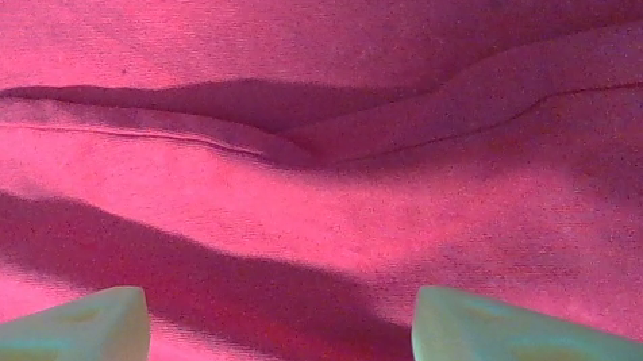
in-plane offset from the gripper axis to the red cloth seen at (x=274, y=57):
0.1 cm left, then 2.1 cm up
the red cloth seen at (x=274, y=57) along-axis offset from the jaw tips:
7.2 cm
